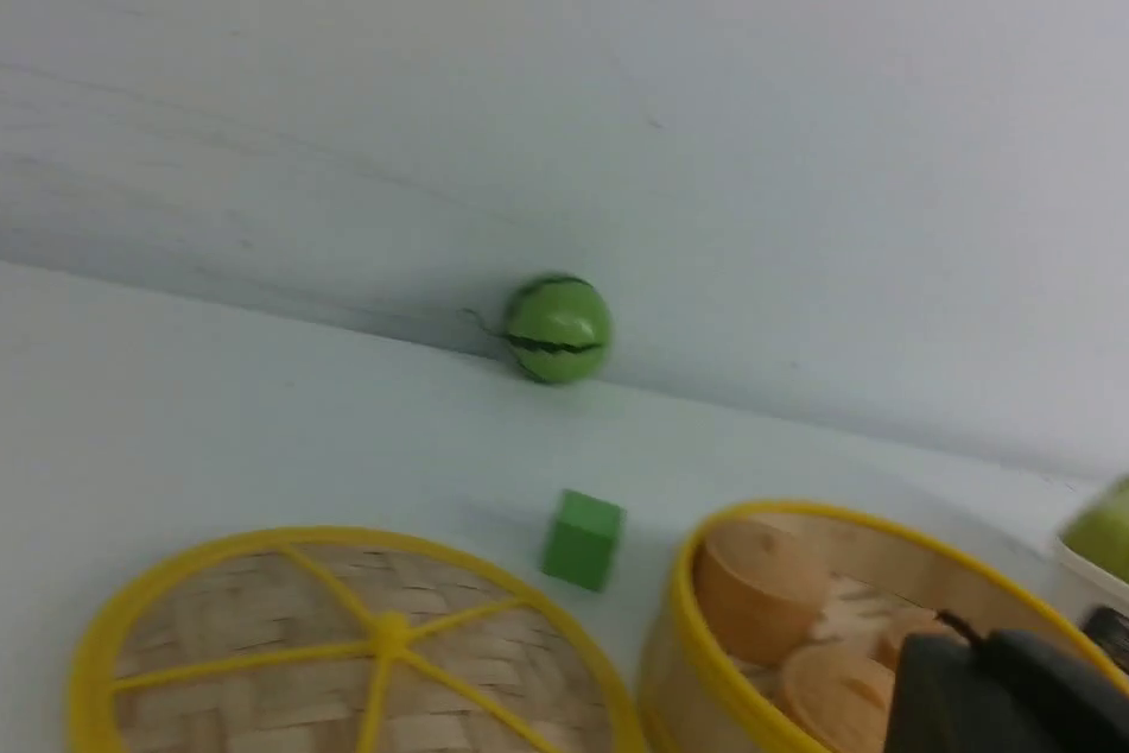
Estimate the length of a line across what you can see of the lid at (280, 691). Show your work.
Real size ≈ 21.2 cm
Endpoints: (67, 691), (626, 691)
Size in pixels = 626 - 67 = 559 px
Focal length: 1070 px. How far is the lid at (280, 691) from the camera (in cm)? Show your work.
Distance = focal length * real size / size in pixels = 1070 * 21.2 / 559 = 40.6 cm
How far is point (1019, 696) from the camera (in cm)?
10.0
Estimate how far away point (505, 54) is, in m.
0.68
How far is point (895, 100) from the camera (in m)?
0.72
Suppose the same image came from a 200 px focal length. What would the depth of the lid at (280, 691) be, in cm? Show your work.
Distance = focal length * real size / size in pixels = 200 * 21.2 / 559 = 7.6 cm
